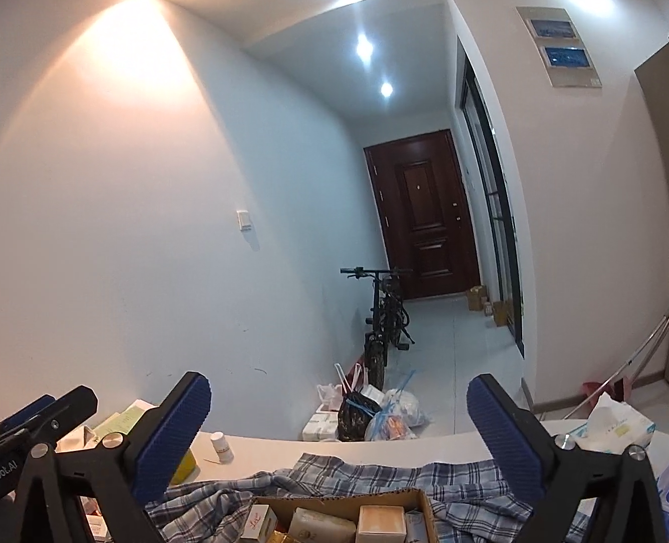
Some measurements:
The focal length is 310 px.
Measured from the camera, the small white pill bottle at pixel (221, 448) is 51.1 cm away.
Relative to pixel (106, 168), pixel (293, 138) is further back by 128.1 cm.
Looking through the camera, pixel (588, 309) is about 111.4 cm away.
From the camera's viewpoint, the farther of pixel (511, 162) and pixel (426, 267) is pixel (426, 267).
The distance between the camera and pixel (501, 114) comes out to 114.9 cm.
